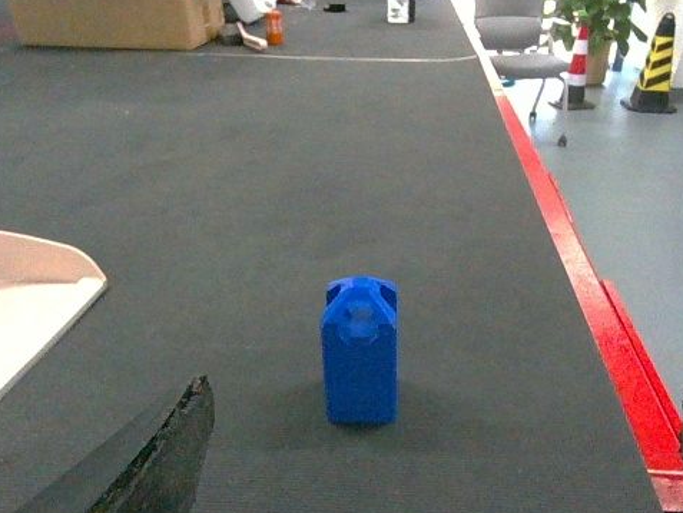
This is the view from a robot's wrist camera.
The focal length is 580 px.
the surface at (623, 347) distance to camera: 42.5cm
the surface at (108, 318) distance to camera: 49.6cm
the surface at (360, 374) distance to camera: 35.4cm
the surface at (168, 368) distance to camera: 43.5cm
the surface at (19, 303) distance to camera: 51.2cm
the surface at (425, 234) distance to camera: 61.7cm
